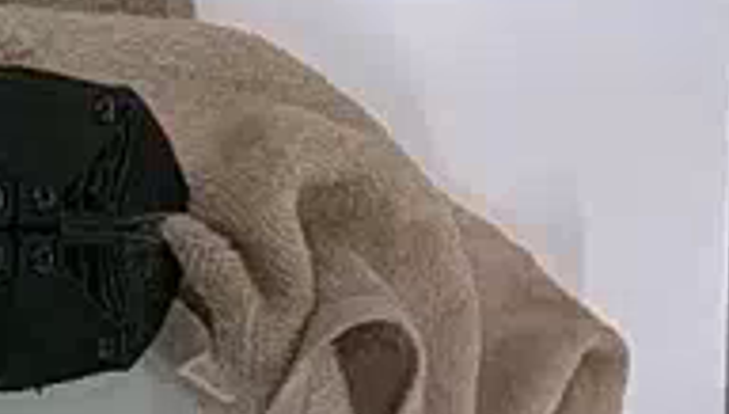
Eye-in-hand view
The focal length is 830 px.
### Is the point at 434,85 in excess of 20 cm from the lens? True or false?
true

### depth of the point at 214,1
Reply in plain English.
The point at 214,1 has a depth from the camera of 25.8 cm.

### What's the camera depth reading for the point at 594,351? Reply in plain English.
The picture puts the point at 594,351 at a depth of 30.8 cm.

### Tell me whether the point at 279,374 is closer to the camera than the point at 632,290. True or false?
true

